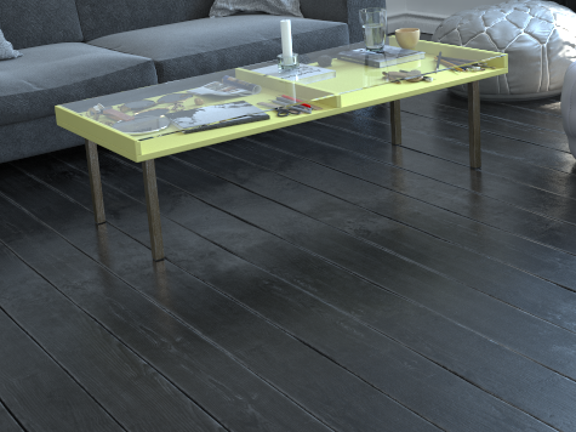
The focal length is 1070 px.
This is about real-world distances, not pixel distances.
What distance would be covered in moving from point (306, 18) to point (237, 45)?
511mm

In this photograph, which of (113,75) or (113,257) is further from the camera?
(113,75)

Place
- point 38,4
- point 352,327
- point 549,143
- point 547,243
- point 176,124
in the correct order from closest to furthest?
point 352,327 → point 547,243 → point 549,143 → point 38,4 → point 176,124

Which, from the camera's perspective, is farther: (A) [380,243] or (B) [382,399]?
(A) [380,243]

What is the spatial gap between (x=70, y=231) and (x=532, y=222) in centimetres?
144

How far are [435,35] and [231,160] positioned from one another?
4.12ft

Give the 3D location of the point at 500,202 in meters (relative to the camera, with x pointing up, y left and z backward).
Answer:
(0.05, -0.66, -3.47)

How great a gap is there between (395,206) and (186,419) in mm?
1384

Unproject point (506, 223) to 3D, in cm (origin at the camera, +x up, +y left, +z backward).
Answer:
(-2, -65, -329)

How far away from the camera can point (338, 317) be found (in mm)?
2728

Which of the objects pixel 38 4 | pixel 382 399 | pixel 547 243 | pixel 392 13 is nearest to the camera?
pixel 382 399

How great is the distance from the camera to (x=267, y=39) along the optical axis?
4499 mm

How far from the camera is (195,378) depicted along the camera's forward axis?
8.12 feet

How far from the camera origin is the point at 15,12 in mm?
4588

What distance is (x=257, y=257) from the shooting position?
3.14m

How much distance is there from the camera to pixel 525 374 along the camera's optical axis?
2418mm

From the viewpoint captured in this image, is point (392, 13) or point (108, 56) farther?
point (392, 13)

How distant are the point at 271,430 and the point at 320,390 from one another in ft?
0.62

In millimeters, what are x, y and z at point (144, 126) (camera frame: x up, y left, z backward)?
(922, 1482, -10964)

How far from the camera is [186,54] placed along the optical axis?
4301 mm

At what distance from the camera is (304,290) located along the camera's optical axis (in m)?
2.90

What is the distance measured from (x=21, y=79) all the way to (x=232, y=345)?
73.4 inches

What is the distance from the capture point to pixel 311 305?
280cm
